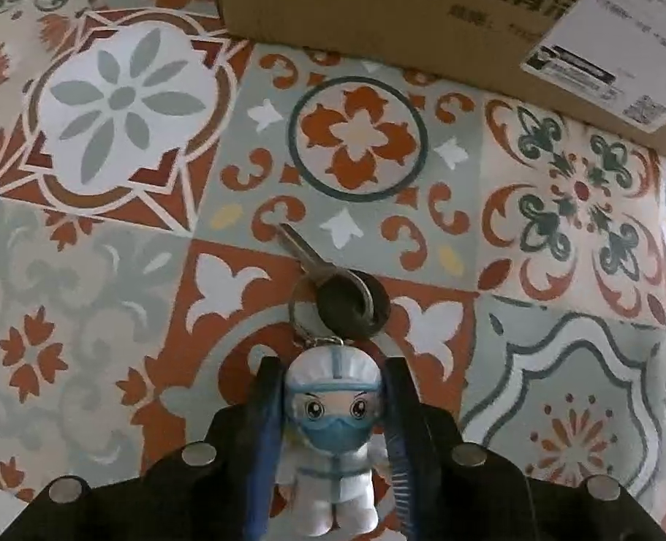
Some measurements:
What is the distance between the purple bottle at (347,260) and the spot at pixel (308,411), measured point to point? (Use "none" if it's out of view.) none
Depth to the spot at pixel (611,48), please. 12.3 centimetres.
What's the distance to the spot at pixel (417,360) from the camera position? 13.6 centimetres.
